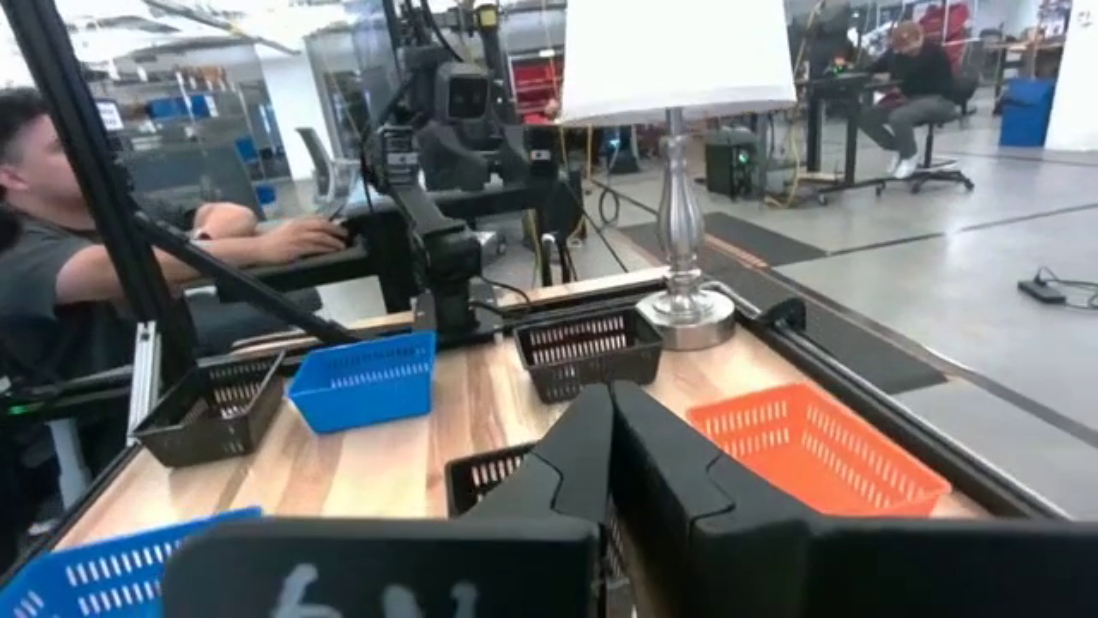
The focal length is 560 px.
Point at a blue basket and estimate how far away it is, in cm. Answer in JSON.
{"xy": [361, 387], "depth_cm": 66.0}
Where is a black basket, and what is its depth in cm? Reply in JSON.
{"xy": [193, 431], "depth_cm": 63.2}
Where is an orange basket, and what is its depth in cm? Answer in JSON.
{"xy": [786, 431], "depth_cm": 50.1}
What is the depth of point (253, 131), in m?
4.120
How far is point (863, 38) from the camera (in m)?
4.419
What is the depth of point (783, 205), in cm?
468.1
